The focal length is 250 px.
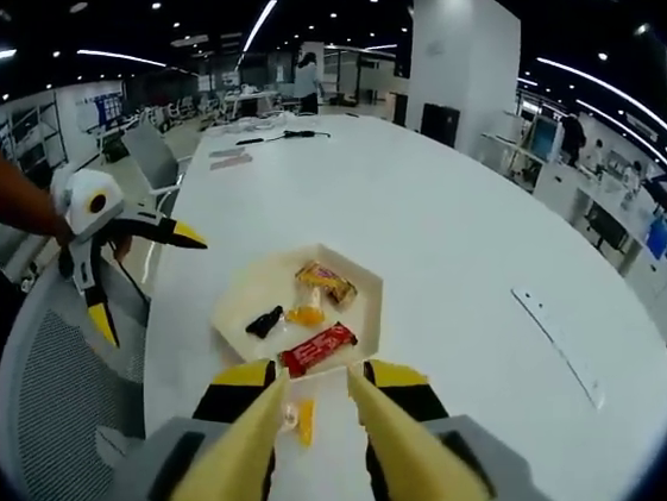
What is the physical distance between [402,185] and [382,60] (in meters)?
6.405

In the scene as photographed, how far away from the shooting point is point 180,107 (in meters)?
4.877

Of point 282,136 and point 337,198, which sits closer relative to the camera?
point 337,198

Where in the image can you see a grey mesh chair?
(54, 381)

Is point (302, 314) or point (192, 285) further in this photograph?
point (192, 285)

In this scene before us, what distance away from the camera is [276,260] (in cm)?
36.2

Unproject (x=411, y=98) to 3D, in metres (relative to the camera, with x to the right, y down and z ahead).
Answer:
(1.052, -2.001, 2.752)

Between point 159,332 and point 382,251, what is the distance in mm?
377

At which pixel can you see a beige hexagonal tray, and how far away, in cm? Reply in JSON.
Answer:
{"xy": [232, 310], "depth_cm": 29.9}

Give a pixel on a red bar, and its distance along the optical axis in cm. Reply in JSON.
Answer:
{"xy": [318, 345], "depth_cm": 26.6}

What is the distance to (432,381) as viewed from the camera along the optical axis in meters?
0.250

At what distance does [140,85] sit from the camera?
12.962 ft

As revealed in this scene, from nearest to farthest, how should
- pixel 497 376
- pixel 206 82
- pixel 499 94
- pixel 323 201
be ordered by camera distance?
pixel 497 376 < pixel 323 201 < pixel 499 94 < pixel 206 82

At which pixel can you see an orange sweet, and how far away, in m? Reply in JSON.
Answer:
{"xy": [301, 417], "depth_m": 0.202}

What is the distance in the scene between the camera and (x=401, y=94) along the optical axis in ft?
9.889

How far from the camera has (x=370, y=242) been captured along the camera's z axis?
45.1 centimetres

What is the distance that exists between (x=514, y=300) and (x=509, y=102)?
10.780 feet

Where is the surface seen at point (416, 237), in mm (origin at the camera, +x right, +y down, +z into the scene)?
(162, -26, 471)

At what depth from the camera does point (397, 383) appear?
0.274ft

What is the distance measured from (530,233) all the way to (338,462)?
0.678 metres

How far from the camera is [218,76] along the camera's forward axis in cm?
480.5
